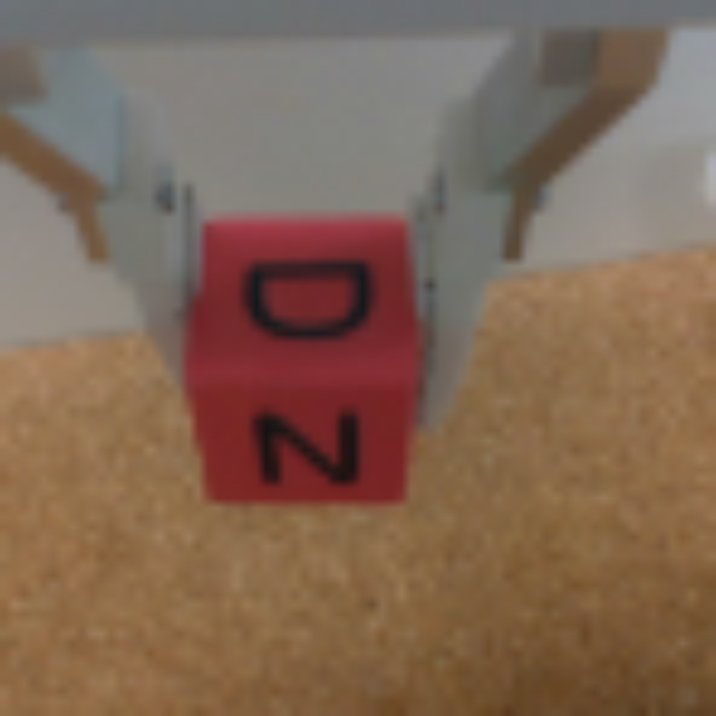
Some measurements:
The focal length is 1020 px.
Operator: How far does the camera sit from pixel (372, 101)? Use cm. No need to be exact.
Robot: I'd say 39 cm.
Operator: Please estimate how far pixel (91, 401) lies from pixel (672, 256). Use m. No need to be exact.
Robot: 0.28 m
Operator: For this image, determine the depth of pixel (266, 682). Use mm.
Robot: That's 320 mm.
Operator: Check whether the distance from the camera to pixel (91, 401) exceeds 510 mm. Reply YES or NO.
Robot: NO
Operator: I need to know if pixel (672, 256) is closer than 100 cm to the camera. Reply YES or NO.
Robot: YES
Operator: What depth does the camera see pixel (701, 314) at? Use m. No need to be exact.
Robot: It's 0.46 m away.
